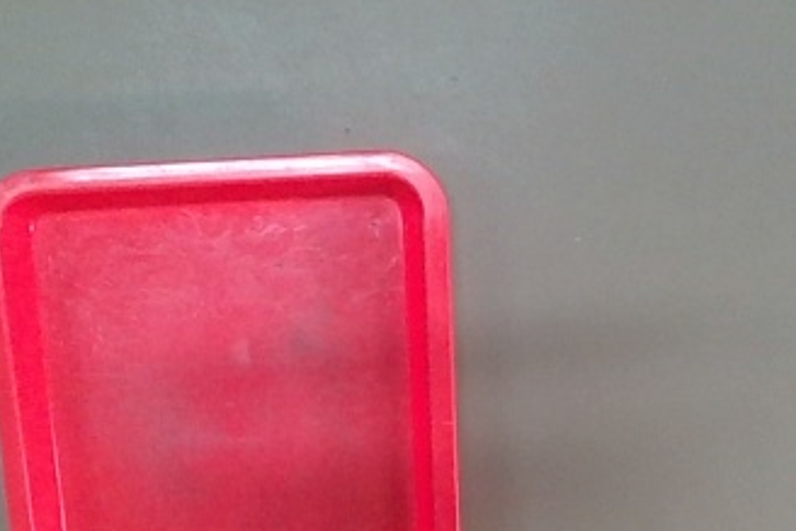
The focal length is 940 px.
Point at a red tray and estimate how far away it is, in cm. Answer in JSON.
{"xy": [219, 333], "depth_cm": 56.3}
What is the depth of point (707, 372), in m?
0.576
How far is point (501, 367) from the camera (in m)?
0.572
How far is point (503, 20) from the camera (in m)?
0.534
